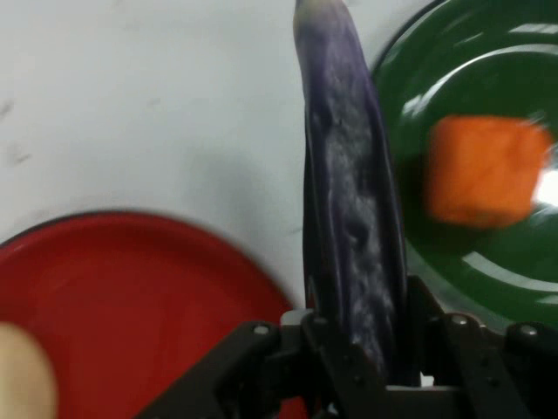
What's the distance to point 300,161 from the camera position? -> 332 mm
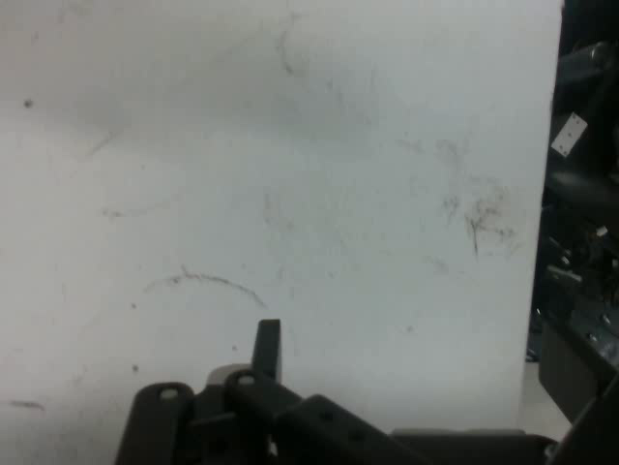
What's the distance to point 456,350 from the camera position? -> 357 mm
